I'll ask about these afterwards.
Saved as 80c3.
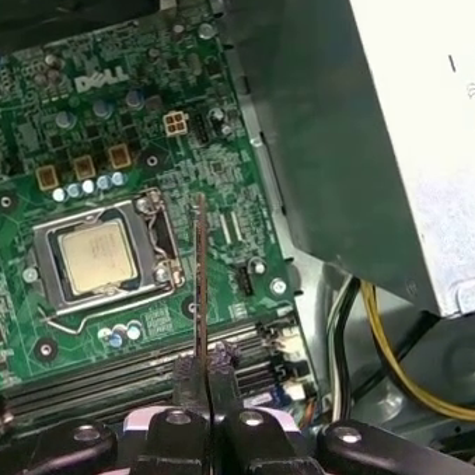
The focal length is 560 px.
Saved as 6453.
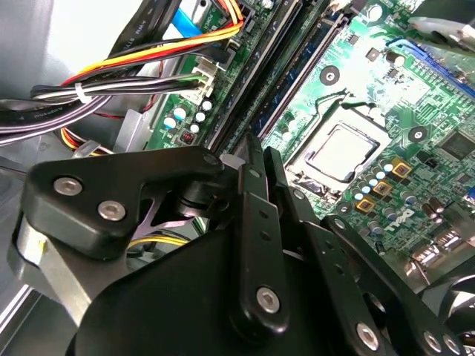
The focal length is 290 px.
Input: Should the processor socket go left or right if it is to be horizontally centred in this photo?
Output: Left.
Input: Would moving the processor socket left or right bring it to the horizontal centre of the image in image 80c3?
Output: Right.
